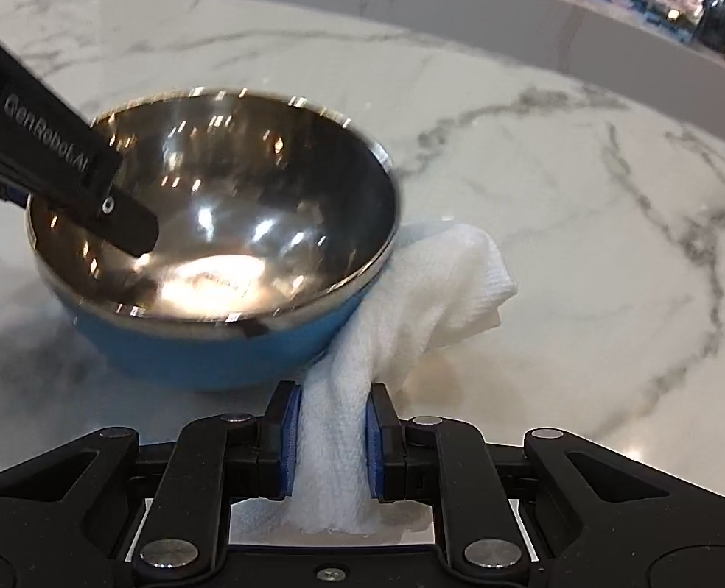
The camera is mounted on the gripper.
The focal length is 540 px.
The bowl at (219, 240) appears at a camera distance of 206mm.
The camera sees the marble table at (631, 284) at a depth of 290mm.
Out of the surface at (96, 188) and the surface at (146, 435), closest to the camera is the surface at (96, 188).
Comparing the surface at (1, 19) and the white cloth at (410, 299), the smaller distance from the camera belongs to the white cloth at (410, 299).
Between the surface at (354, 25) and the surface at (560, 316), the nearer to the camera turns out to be the surface at (560, 316).
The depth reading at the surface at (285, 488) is 94mm.
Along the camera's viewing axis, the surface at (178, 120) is 196mm out.
